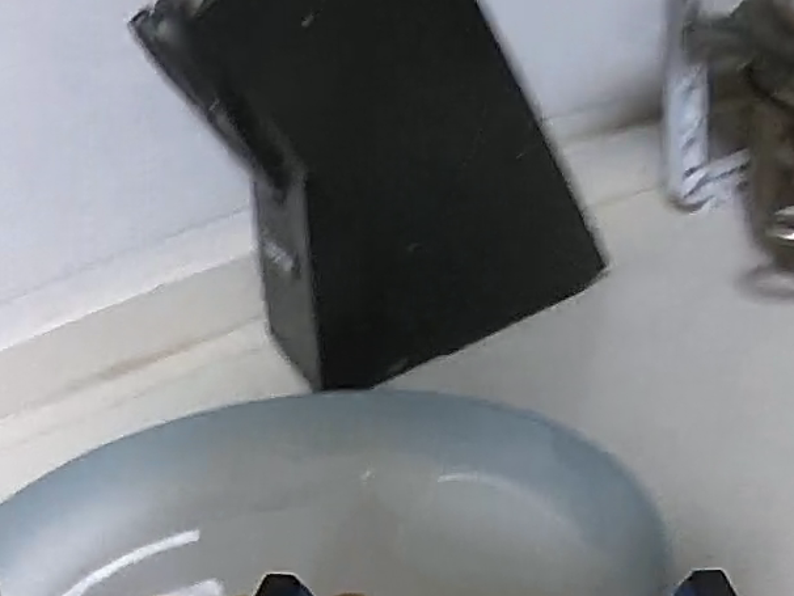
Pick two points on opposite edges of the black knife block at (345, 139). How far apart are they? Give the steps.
True size ≈ 12.3 cm
Opposite edges: (253, 185), (507, 61)
Size in pixels = √((507 - 253)² + (185 - 61)²) = 283 px
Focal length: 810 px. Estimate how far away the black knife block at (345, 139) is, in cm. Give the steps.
Distance = focal length · true size / size in pixels = 810 · 12.3 / 283 = 35.2 cm
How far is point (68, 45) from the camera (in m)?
0.337
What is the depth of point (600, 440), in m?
0.347
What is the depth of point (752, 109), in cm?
41.1
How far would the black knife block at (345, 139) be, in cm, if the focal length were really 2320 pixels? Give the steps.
Distance = focal length · true size / size in pixels = 2320 · 12.3 / 283 = 100.8 cm
